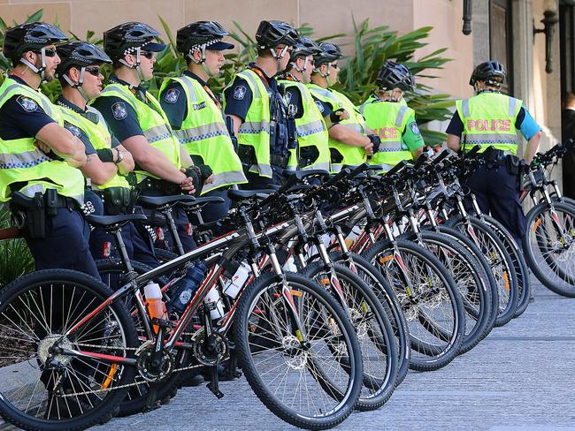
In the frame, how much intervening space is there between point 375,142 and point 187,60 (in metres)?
4.27

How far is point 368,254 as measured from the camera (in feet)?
44.1

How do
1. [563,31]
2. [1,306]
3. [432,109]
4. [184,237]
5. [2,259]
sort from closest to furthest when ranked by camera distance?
1. [1,306]
2. [184,237]
3. [2,259]
4. [432,109]
5. [563,31]

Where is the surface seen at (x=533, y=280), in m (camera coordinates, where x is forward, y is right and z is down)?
(23.96, 2.44, 0.64)

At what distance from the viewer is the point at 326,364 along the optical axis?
1111cm

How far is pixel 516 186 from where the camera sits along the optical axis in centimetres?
2033

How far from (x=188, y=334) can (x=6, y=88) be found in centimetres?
140

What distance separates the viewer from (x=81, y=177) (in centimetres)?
1140

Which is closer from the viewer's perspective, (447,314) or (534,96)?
(447,314)

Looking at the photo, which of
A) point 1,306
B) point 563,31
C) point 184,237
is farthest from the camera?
point 563,31

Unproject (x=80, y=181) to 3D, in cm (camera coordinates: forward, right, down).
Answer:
(1134, -97, -16)

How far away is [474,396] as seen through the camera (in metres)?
12.5

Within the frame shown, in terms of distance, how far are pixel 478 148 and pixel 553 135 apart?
2560 cm

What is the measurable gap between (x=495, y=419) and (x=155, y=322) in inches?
65.8

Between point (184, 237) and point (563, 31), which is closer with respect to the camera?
point (184, 237)

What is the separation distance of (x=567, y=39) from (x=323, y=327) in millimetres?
36872

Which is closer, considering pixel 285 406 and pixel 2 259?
pixel 285 406

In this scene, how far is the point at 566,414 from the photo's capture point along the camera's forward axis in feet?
37.4

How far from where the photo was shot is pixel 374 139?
63.1ft

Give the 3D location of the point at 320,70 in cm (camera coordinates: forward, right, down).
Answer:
(1927, 26, -116)

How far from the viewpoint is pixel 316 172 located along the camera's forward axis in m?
12.6

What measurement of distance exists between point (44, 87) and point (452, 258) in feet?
20.4

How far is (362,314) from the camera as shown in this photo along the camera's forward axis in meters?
11.8
